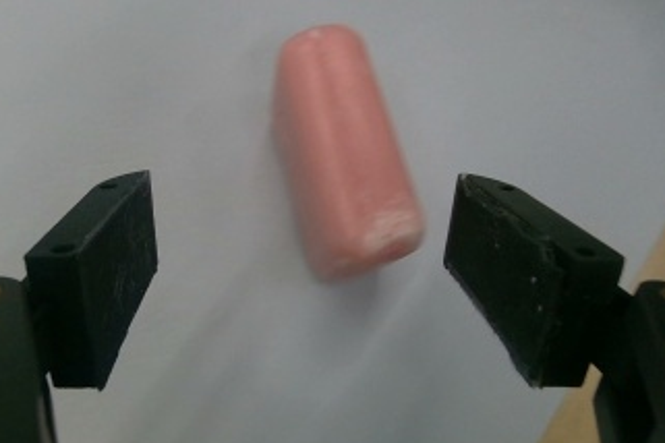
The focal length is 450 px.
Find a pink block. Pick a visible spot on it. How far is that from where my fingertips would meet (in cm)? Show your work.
Where the fingertips would meet: pixel (293, 194), depth ≈ 10.8 cm
Pink block: pixel (342, 152), depth ≈ 13.1 cm
Forward = object depth - fingertip depth = 13.1 - 10.8 = 2.3 cm
Right of the fingertips ≈ 1.5 cm
Down from the fingertips ≈ -1.3 cm
Total distance = sqrt(forward^2 + right^2 + down^2) = sqrt(2.3^2 + 1.5^2 + (-1.3)^2) = 3.0 cm
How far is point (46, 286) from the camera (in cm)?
7.4
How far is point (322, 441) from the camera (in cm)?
15.8
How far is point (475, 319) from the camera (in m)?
0.172
